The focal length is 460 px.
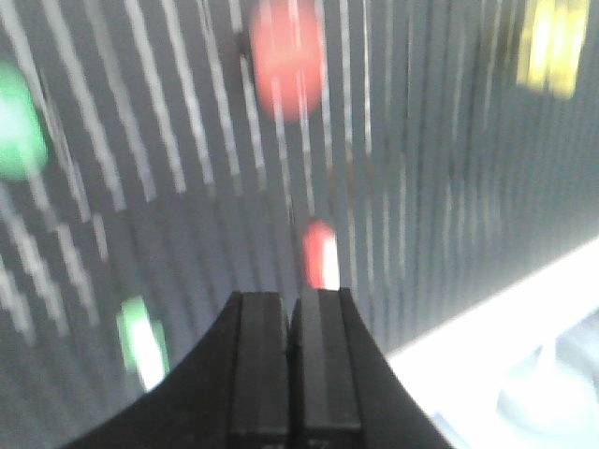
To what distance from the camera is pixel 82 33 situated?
202mm

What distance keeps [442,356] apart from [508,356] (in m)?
0.106

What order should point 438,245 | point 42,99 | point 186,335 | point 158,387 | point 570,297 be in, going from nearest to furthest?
point 158,387, point 42,99, point 186,335, point 438,245, point 570,297

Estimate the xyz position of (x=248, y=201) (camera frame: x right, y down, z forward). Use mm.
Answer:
(-24, -2, 280)

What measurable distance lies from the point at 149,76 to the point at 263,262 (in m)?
0.139

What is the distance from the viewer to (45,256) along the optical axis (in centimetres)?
23.6

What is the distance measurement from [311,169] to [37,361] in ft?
0.630

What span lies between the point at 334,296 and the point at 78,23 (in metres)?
0.171

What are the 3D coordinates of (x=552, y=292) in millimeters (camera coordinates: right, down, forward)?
(285, 94, 500)

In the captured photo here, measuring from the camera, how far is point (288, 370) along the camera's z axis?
84mm

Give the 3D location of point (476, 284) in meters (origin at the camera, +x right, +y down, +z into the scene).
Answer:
(0.187, 0.079, 0.458)

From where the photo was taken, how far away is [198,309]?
29.7 cm

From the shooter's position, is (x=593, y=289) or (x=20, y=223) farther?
(x=593, y=289)

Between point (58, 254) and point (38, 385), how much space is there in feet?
0.284

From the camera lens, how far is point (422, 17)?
0.939 feet

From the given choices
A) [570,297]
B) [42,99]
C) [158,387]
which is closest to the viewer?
[158,387]

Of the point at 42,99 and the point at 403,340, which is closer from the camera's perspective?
the point at 42,99

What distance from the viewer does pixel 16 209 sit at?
220 mm

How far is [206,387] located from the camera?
7.5 cm

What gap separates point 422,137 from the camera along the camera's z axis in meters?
0.329

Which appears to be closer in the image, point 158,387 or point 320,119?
point 158,387

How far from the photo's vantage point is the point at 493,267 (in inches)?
18.01

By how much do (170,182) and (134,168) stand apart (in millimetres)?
21
